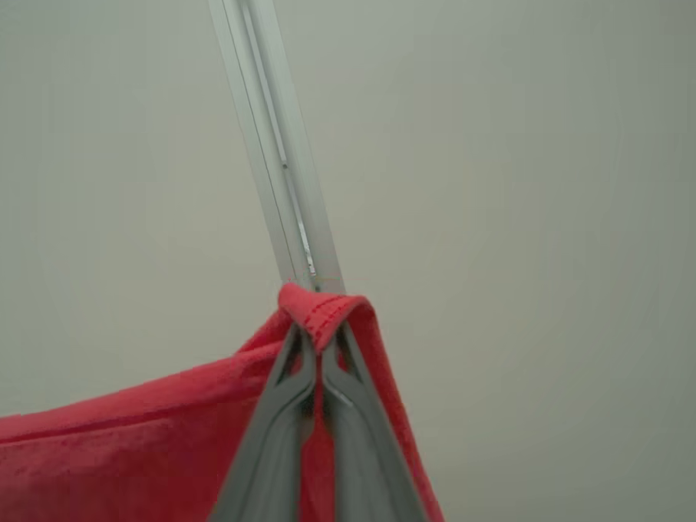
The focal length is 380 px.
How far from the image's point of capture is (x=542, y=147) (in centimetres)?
44.6

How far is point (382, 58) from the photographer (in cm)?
47.9

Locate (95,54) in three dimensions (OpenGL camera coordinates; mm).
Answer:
(-351, 288, -510)

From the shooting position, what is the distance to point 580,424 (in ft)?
1.43

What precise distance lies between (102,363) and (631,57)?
2.585ft

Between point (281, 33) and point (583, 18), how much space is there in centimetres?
33.9

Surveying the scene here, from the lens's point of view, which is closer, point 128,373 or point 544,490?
point 544,490

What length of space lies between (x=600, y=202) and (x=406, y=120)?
0.23 meters

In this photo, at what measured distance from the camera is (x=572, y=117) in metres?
0.44

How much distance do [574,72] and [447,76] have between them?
13.2 cm

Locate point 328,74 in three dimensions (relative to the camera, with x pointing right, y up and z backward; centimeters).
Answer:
(-2.6, 23.2, -48.7)

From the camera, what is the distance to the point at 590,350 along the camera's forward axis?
0.43 m

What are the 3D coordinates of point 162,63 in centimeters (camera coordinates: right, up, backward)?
(-24.7, 26.2, -49.8)

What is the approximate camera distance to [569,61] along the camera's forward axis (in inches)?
17.35

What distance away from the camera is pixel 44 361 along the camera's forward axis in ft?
1.86

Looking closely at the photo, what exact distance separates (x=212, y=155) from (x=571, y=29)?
437mm

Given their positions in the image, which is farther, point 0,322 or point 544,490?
point 0,322

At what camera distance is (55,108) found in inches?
20.63

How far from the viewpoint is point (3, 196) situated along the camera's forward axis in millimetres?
545

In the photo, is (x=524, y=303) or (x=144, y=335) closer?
(x=524, y=303)

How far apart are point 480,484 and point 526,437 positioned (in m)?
0.08
